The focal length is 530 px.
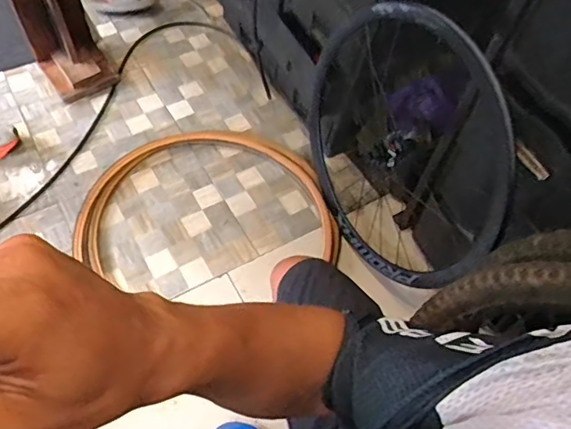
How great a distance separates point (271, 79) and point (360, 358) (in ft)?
4.455

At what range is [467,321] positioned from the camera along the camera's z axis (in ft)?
2.966

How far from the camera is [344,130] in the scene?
4.558ft

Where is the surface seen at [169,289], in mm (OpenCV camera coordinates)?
(-286, 182, 1286)

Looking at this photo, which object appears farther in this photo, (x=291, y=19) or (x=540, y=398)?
(x=291, y=19)

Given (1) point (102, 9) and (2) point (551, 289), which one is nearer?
(2) point (551, 289)

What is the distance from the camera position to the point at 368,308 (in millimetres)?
798

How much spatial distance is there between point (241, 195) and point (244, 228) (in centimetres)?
9.9

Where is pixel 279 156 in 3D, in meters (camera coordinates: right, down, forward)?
(-0.018, -0.165, 1.492)

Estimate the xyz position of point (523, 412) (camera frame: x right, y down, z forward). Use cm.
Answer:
(11.9, 9.9, 27.1)

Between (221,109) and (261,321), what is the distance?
1.306m

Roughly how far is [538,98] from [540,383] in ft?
2.277

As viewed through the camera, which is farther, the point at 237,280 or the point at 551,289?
the point at 237,280

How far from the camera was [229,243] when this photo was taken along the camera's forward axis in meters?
1.375

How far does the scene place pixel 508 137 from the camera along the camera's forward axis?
0.910 meters

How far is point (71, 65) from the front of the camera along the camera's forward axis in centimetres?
158.9

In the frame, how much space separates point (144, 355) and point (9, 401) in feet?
0.191

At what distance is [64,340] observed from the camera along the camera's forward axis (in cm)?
19.1

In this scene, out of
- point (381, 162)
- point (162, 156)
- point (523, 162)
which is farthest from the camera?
point (162, 156)

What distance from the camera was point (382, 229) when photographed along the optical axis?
139.6cm

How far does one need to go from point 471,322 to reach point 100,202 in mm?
968

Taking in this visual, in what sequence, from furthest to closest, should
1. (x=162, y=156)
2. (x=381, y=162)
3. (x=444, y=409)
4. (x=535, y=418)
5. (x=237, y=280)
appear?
(x=162, y=156), (x=237, y=280), (x=381, y=162), (x=444, y=409), (x=535, y=418)

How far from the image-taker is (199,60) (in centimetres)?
171.4
